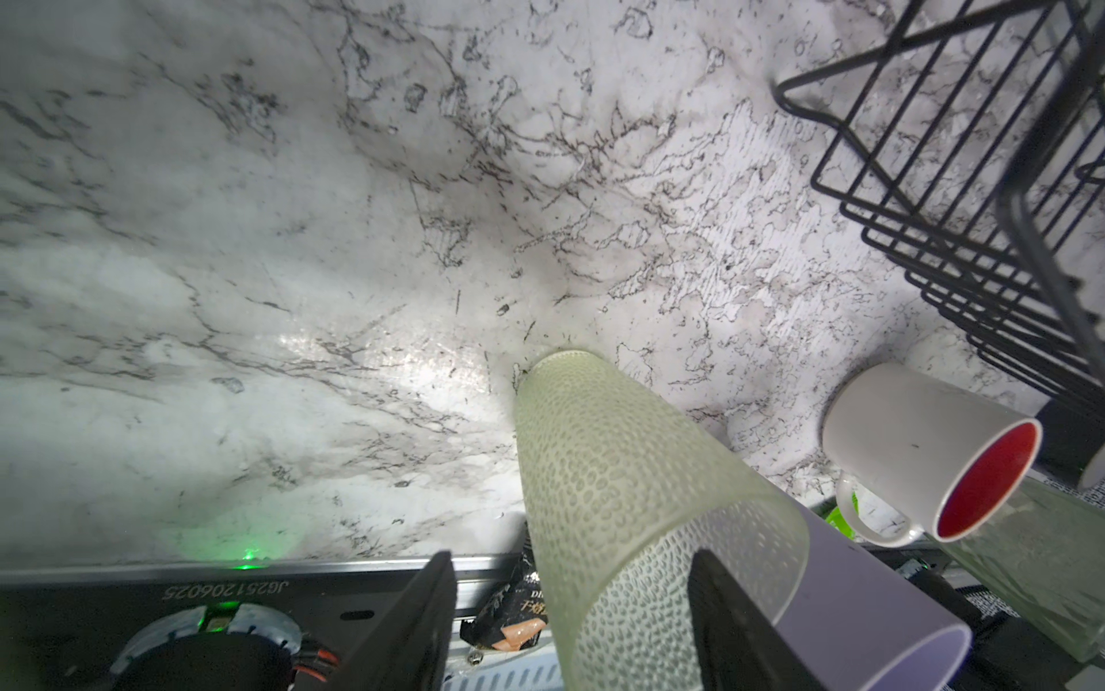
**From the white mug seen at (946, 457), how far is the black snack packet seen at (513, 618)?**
approx. 10.3 inches

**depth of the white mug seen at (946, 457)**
approx. 8.6 inches

